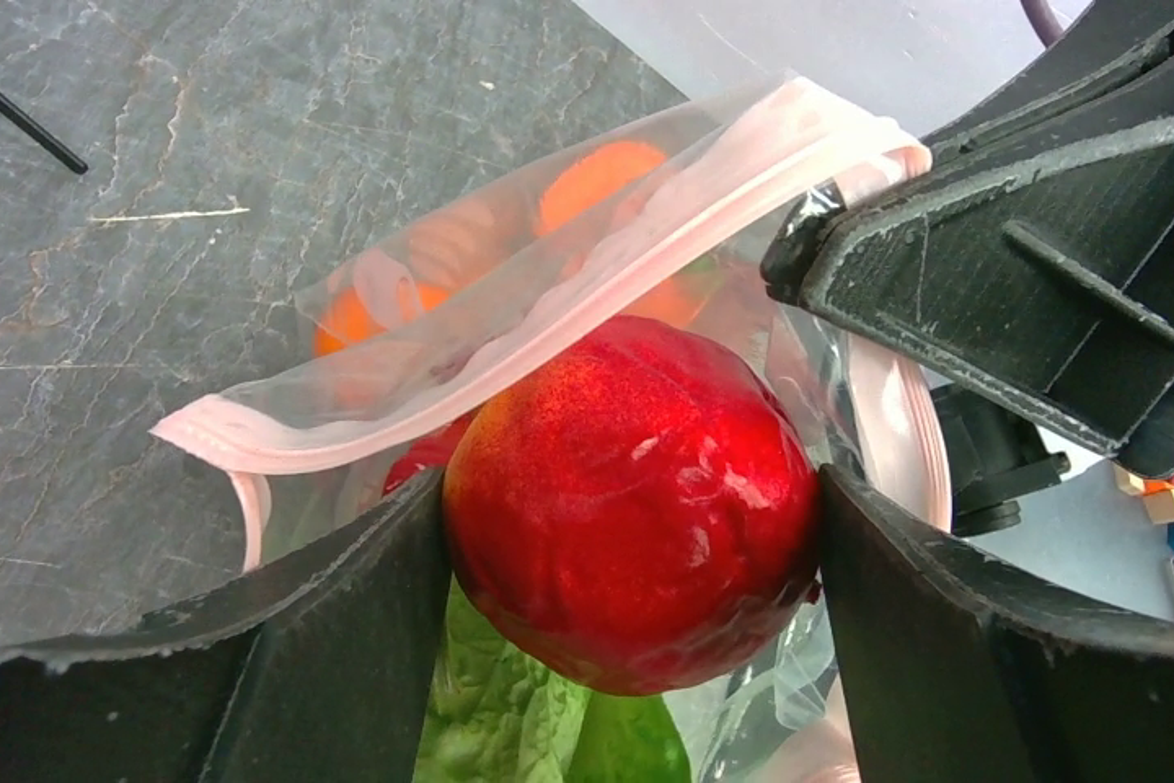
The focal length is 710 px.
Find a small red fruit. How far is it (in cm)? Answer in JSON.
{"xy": [636, 498], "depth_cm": 11.4}
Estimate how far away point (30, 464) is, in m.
0.29
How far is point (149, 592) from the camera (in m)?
0.29
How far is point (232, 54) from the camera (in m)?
0.41
